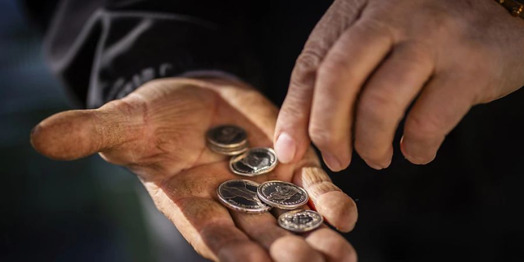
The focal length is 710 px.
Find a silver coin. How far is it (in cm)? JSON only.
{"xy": [241, 196], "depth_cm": 32.2}
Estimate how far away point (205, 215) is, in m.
0.30
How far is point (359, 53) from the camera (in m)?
0.28
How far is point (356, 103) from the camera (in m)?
0.29
